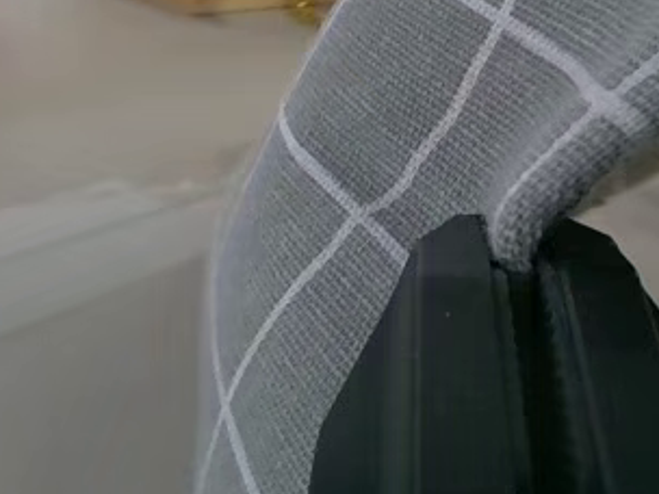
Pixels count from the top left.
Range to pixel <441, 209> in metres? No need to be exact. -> ~0.11m.
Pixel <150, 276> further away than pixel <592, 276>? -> Yes.
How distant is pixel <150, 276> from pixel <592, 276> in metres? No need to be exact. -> ~0.19m.
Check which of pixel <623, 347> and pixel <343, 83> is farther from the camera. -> Pixel <343, 83>.
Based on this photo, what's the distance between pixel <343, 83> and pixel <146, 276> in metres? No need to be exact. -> ~0.12m.
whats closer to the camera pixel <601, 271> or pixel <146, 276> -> Pixel <601, 271>.
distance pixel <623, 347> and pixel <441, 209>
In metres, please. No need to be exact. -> ~0.05m.
